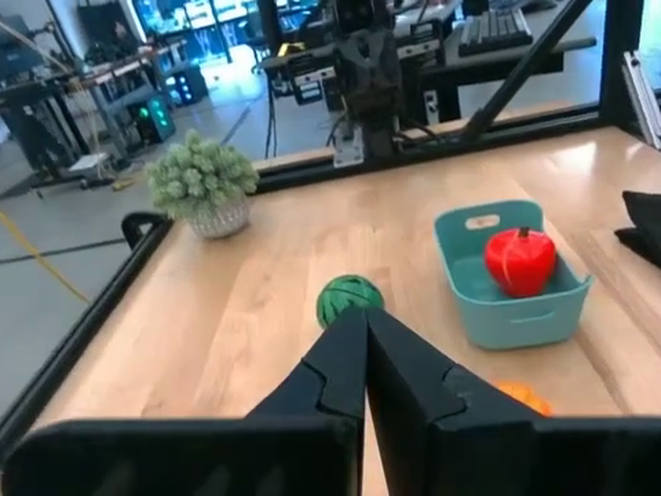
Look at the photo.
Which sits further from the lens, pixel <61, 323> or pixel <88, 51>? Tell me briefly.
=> Pixel <88, 51> lies farther out.
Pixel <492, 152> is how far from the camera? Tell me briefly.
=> About 710 mm from the camera.
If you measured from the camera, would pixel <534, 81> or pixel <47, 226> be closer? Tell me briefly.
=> It looks like pixel <534, 81> is nearer.
